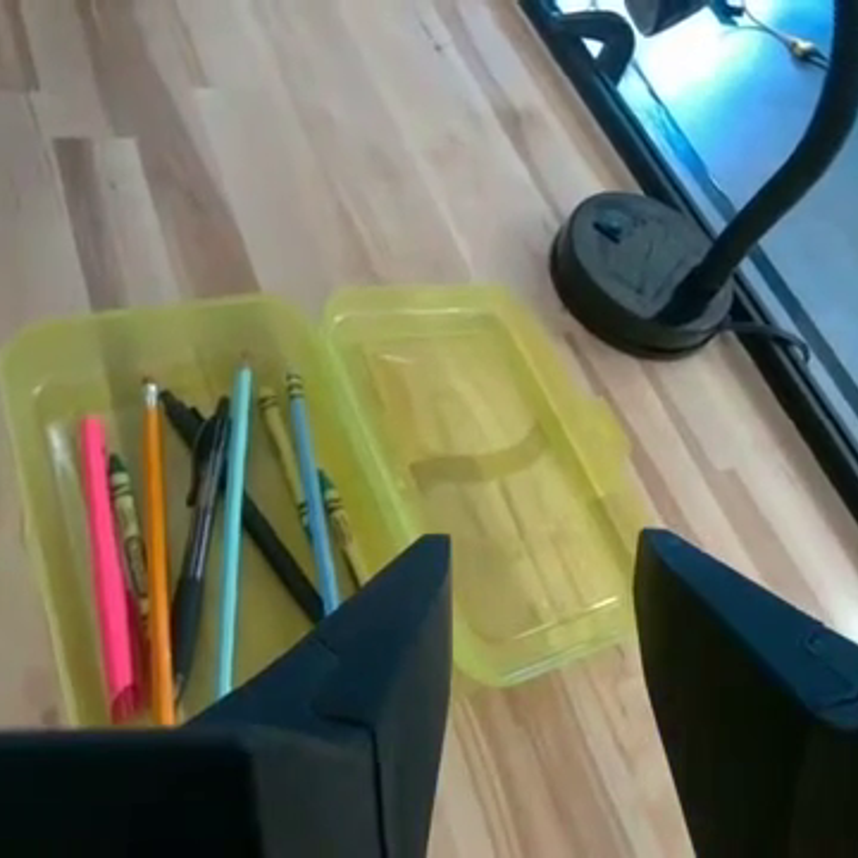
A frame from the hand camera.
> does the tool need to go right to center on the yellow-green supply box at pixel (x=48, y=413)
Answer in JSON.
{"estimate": false}
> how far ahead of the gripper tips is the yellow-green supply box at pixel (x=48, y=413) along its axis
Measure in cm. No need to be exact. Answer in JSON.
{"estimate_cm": 24}
